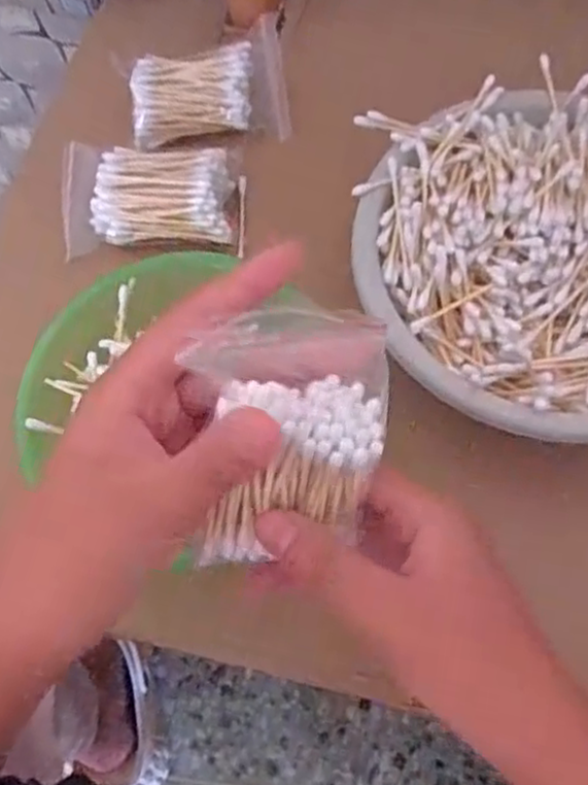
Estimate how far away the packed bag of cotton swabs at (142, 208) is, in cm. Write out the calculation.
Edge pixels: (61, 177), (245, 183)
Physical size ≈ 11.1 cm
Size in the image = sqrt((245 - 61)^2 + (183 - 177)^2) = 184 px
Focal length ≈ 750 px
Distance from the camera = focal length * physical size / size in the image = 750 * 11.1 / 184 = 45.2 cm
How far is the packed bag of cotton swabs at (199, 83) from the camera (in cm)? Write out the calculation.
Edge pixels: (129, 90), (283, 75)
Physical size ≈ 9.9 cm
Size in the image = sqrt((283 - 129)^2 + (90 - 75)^2) = 155 px
Distance from the camera = focal length * physical size / size in the image = 750 * 9.9 / 155 = 47.9 cm
